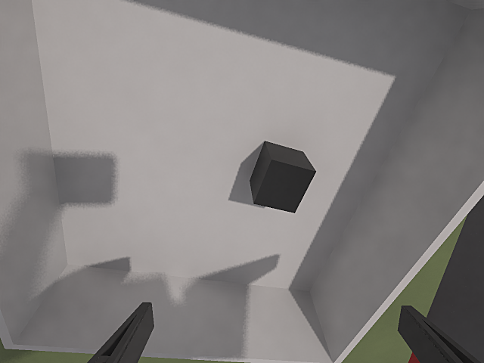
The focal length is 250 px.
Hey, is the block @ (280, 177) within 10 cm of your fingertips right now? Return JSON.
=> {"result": true}
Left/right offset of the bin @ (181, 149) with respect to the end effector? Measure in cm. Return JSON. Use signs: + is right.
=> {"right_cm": -5}
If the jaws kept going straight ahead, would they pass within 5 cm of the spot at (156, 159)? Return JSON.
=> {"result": false}
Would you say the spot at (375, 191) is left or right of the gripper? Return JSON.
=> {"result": "right"}
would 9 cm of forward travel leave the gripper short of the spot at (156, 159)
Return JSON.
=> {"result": false}
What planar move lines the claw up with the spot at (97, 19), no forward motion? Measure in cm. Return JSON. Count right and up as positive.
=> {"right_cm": -7, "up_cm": 12}
